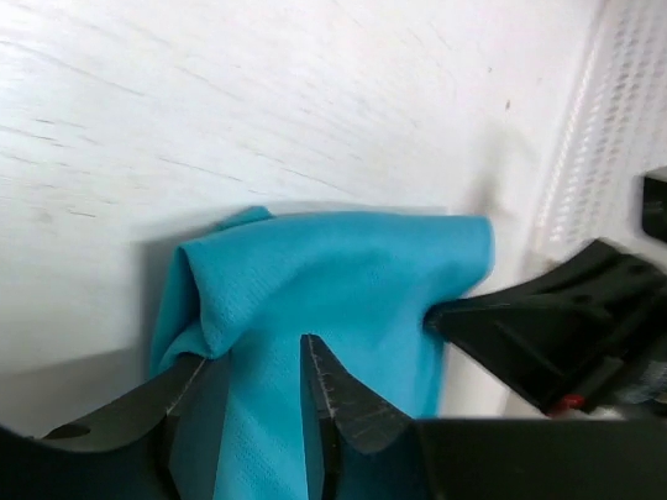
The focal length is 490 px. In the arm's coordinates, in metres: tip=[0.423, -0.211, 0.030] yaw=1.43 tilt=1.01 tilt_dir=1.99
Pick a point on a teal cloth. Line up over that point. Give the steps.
Teal cloth: pixel (350, 279)
Where the gripper would land: (239, 336)
Error right in the picture ≈ 0.062 m
Error up in the picture ≈ 0.000 m
Picture right, in the arm's axes = (cos(yaw), sin(yaw)) = (cos(1.43), sin(1.43)) = (0.140, 0.990)
Picture up, in the arm's axes = (-sin(yaw), cos(yaw)) = (-0.990, 0.140)
Move = error right × picture right + error up × picture up = 0.062 × (0.140, 0.990) + 0.000 × (-0.990, 0.140) = (0.009, 0.061) m
Target = tip + move = (0.423, -0.211) + (0.009, 0.061) = (0.432, -0.150) m
Length of the move = √(0.009² + 0.061²) = 0.062 m
Lined up already (within 0.02 m)? 0.062 ≥ 0.02, so no
